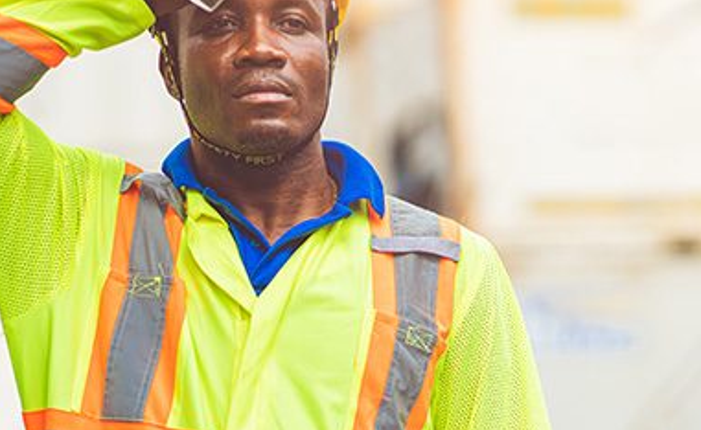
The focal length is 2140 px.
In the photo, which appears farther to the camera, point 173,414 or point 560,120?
point 560,120

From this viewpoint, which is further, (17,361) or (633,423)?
(633,423)

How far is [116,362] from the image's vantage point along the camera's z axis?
2525 millimetres

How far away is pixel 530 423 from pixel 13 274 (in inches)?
25.7

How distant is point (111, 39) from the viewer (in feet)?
8.49

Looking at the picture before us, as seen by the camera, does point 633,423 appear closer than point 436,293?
No

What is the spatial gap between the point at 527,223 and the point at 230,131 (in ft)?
53.3

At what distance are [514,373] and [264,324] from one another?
1.12ft

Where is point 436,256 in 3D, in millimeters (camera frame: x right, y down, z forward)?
(107, 51, 2648)

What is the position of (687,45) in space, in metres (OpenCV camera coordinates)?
(3.07, -1.56, 19.44)

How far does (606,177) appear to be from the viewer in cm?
1911

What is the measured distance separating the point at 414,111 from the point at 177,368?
16797 millimetres

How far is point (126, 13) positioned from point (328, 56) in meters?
0.26

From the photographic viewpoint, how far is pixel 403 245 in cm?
264

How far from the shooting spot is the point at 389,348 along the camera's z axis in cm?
255

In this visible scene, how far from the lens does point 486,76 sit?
1890cm

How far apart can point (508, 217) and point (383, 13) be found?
7.98ft

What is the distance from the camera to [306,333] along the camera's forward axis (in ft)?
8.24

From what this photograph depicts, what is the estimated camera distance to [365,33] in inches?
785

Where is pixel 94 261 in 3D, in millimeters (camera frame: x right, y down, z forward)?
(-306, 57, 2591)

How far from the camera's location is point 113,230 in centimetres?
262
